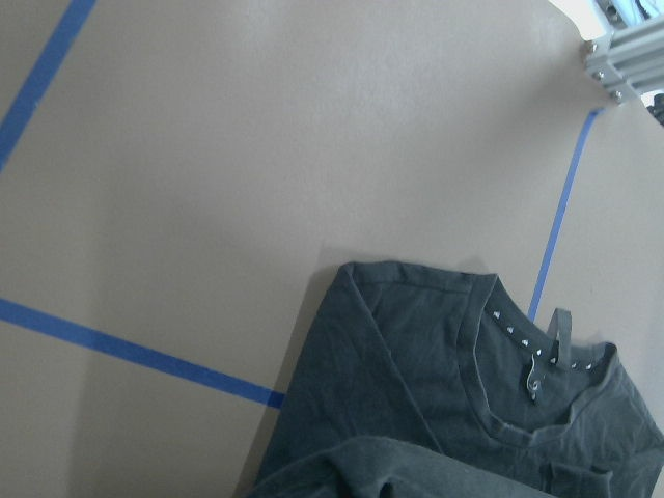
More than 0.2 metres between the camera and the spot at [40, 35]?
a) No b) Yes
b
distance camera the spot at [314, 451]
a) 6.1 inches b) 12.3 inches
b
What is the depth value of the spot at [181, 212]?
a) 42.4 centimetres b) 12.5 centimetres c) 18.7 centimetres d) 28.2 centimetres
d
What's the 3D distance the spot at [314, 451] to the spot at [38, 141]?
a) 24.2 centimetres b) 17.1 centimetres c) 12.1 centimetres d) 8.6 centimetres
a
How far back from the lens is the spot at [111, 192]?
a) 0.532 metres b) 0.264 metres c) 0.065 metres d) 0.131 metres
b
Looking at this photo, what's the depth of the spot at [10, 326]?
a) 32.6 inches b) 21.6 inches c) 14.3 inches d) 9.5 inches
d
